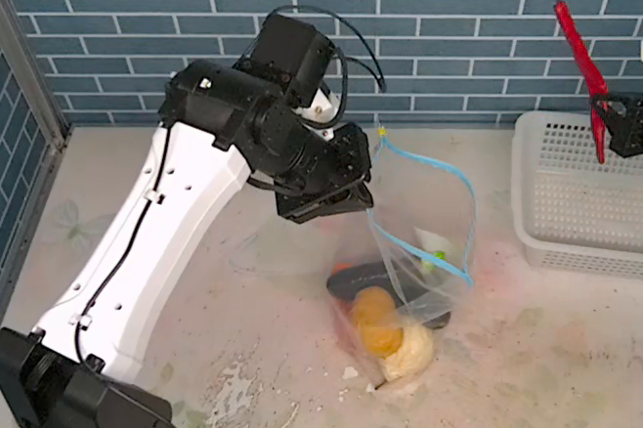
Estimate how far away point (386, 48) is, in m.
1.147
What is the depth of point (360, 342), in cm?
86.8
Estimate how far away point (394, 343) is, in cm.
87.3
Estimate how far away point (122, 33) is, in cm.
112.2
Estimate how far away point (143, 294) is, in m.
0.486
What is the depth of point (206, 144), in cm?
51.7
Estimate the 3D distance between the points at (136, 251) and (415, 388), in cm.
54.0
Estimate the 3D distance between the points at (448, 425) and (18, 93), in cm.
84.6
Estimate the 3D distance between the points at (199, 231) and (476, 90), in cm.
77.8
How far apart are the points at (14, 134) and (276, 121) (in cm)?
78.5
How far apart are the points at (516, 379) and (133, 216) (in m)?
0.620
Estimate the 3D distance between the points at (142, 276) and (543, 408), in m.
0.616
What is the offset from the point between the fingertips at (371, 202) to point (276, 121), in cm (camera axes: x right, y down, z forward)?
-7.3, -6.6, -21.5
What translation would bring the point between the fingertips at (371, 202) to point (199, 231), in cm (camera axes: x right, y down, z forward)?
-12.6, 1.7, -24.1
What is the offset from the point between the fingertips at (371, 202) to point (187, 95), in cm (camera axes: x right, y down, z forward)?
-13.7, -8.3, -23.3
